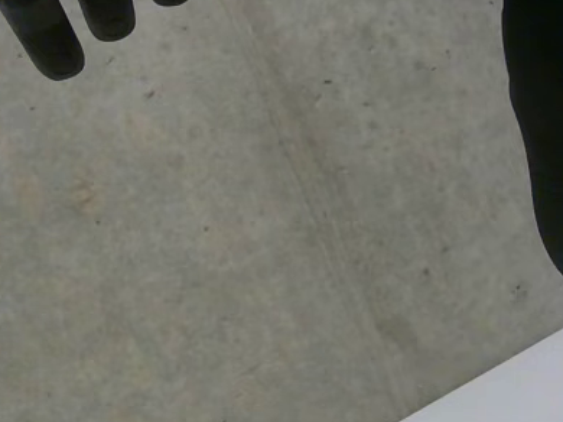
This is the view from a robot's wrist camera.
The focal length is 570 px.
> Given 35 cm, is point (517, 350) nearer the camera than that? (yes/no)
No
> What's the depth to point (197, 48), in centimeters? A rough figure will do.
68
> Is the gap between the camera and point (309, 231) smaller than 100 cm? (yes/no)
Yes
